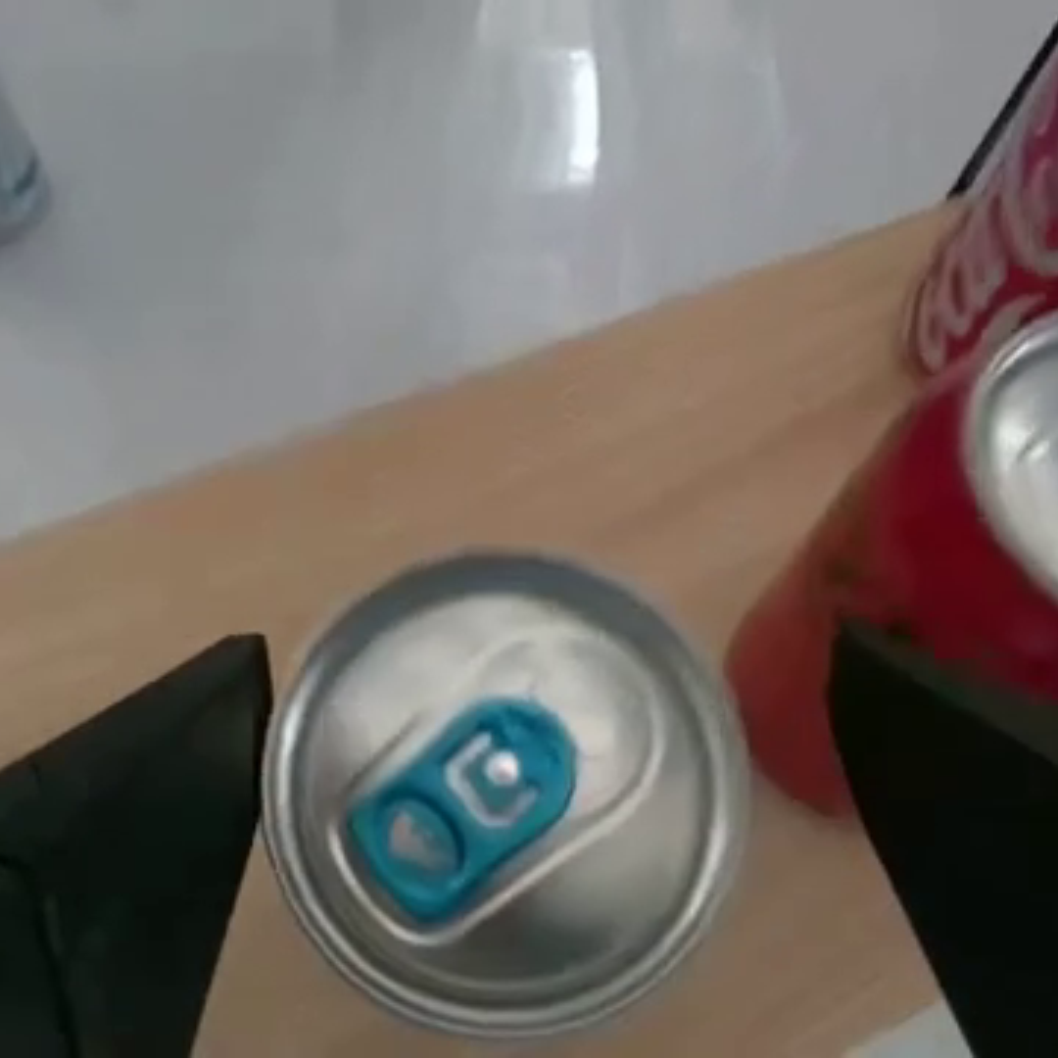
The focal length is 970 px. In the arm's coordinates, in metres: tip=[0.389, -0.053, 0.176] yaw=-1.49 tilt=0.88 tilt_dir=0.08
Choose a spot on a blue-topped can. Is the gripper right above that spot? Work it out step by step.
Blue-topped can: pixel (506, 765)
Going straight down, the gripper lands at: (551, 691)
Gap right in the image ≈ -0.006 m
Gap up in the image ≈ -0.010 m
Image right, in the arm's axes = (cos(yaw), sin(yaw)) = (cos(-1.49), sin(-1.49)) = (0.081, -0.997)
Image up, in the arm's axes = (-sin(yaw), cos(yaw)) = (0.997, 0.081)
Move = gap right × image right + gap up × image up = -0.006 × (0.081, -0.997) + (-0.010) × (0.997, 0.081) = (-0.010, 0.005) m
Target = tip + move = (0.389, -0.053) + (-0.010, 0.005) = (0.379, -0.048) m
Distance to move = √((-0.010)² + 0.005²) = 0.011 m
Lined up (within 0.02 m)? 0.011 < 0.02, so yes
